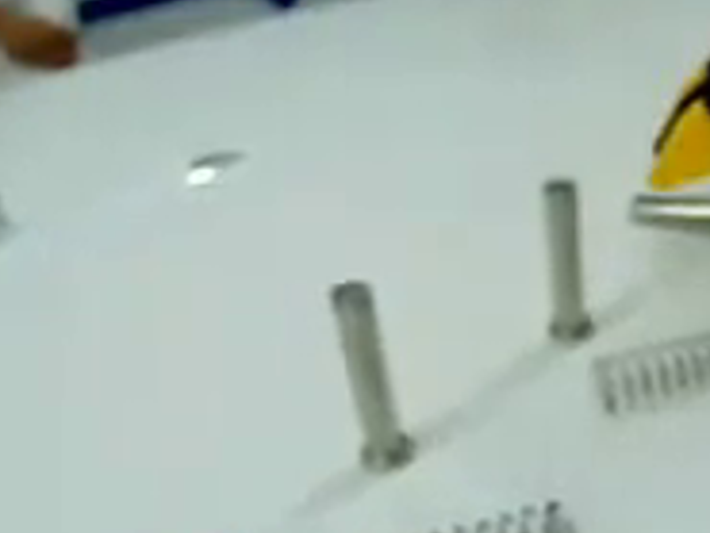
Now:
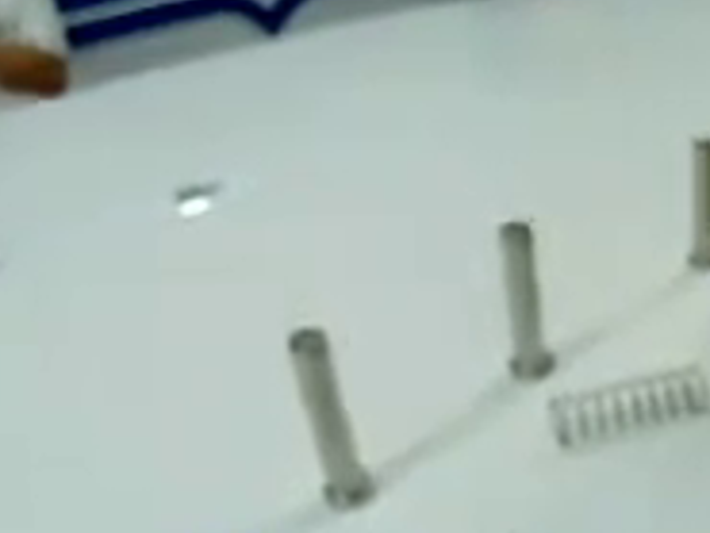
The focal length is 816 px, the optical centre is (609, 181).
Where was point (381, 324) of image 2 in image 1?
[418, 287]
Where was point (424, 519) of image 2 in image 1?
[468, 480]
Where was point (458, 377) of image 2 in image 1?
[501, 337]
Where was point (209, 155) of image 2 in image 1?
[225, 126]
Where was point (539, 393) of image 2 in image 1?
[582, 354]
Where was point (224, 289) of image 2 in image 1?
[250, 254]
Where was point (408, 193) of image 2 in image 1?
[435, 160]
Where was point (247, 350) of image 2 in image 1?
[276, 314]
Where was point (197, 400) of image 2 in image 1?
[226, 364]
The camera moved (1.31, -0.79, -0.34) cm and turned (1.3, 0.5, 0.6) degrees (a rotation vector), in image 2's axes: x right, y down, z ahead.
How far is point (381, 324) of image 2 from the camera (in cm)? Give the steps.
In image 1: (418, 287)
Lens distortion: too large to triangulate
Depth by eye: about 33.4 cm
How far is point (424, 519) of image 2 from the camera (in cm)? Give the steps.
In image 1: (468, 480)
Lens distortion: too large to triangulate
Depth by eye: about 22.3 cm
